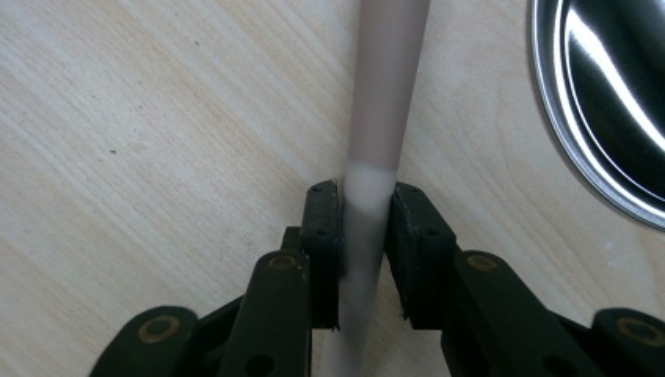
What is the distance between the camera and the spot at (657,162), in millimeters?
It's about 111 mm away.
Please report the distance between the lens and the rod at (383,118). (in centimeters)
Estimated at 7.5 cm.
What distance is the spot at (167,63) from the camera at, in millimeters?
The camera is 104 mm from the spot at (167,63).
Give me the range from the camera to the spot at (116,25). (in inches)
Close to 4.0 in.
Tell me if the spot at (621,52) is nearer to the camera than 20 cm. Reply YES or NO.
YES
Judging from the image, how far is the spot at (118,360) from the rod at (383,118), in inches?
Just about 2.5 in.
